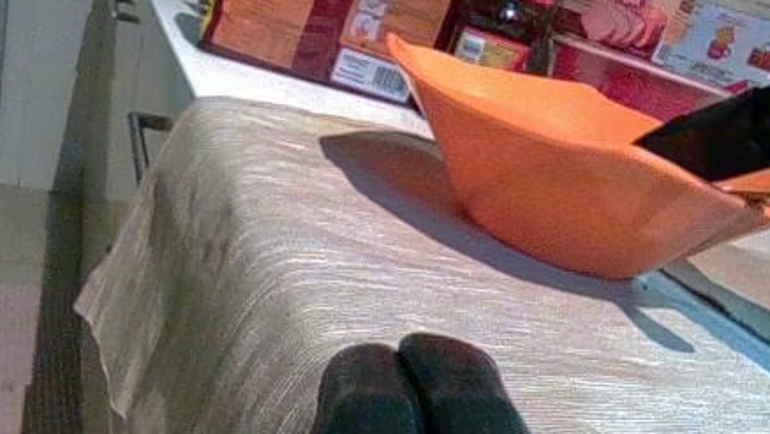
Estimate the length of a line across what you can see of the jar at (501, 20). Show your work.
Real size ≈ 6.0 cm
Edges: (461, 14), (546, 27)
Apparent size = √((546 − 461)² + (27 − 14)²) = 86 px
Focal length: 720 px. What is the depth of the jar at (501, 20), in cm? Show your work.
Distance from the camera = focal length × real size / apparent size = 720 × 6.0 / 86 = 50.2 cm
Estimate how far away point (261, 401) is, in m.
0.19
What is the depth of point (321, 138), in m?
0.37
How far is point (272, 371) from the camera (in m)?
0.19
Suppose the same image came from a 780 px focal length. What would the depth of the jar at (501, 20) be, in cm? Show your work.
Distance from the camera = focal length × real size / apparent size = 780 × 6.0 / 86 = 54.4 cm
